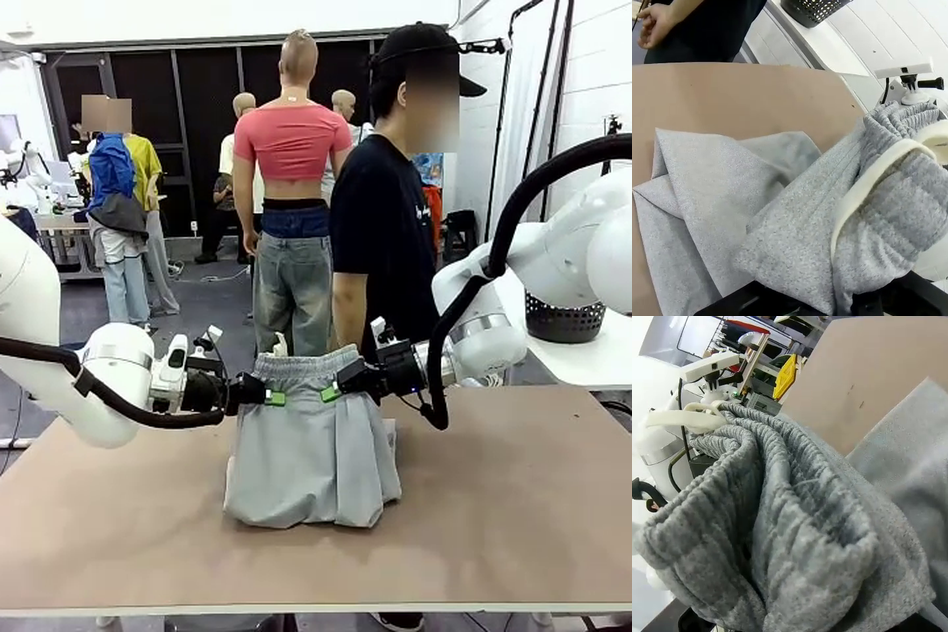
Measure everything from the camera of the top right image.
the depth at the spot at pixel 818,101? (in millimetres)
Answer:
538 mm
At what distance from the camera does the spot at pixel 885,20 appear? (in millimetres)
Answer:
1384 mm
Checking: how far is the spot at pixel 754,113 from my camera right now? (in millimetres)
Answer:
361 mm
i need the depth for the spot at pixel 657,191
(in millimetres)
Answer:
204 mm
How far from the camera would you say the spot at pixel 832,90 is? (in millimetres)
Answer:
637 mm
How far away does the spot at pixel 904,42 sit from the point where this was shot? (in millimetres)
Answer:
1378 mm
